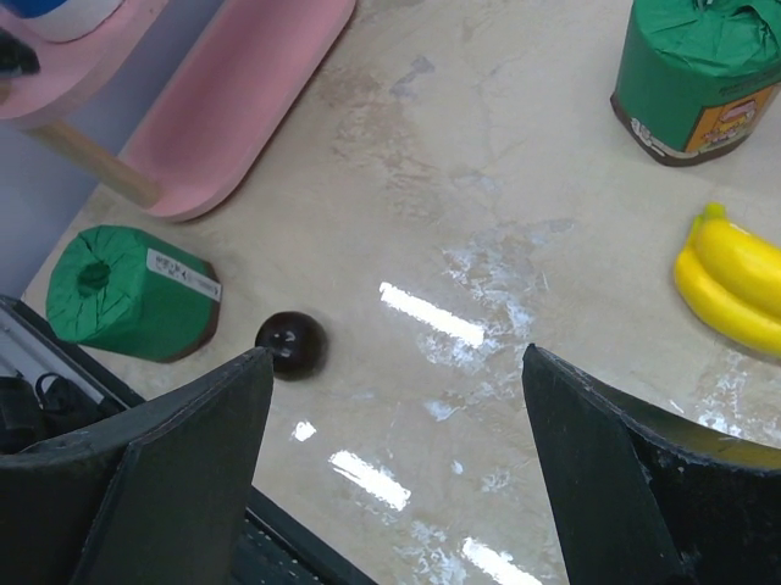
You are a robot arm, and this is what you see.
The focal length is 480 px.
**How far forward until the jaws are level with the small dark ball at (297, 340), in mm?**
150 millimeters

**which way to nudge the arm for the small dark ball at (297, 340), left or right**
left

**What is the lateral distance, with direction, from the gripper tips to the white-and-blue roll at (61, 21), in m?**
left: 0.263 meters

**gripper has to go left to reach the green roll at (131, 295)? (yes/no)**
yes

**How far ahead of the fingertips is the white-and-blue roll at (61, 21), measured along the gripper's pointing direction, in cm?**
32.1 centimeters

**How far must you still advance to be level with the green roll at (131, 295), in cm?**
17.6 centimeters

